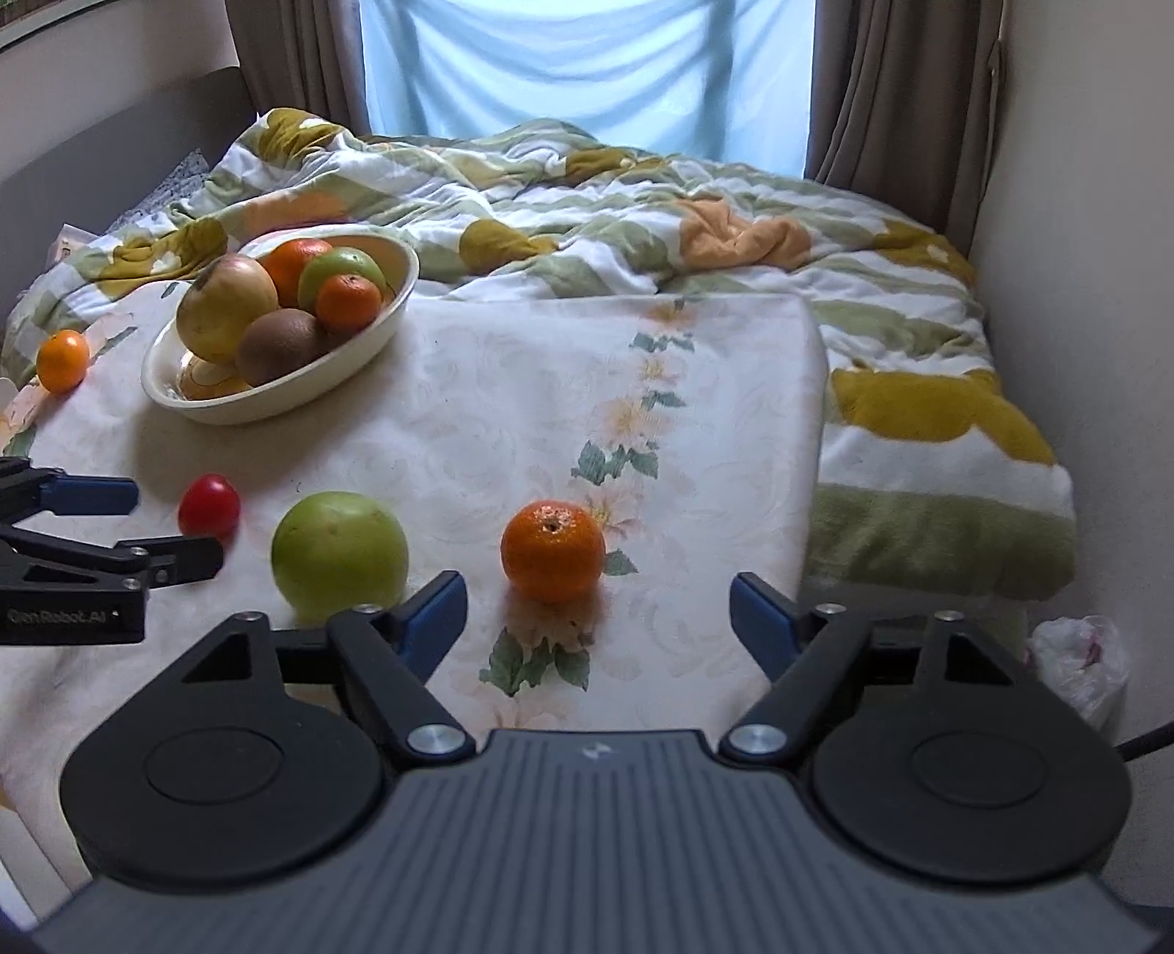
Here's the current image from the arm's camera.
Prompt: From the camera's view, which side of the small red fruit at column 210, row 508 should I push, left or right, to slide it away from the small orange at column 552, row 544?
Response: Right

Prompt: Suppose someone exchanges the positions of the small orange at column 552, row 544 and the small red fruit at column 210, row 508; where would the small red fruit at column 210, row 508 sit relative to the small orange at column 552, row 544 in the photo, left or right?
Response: Right

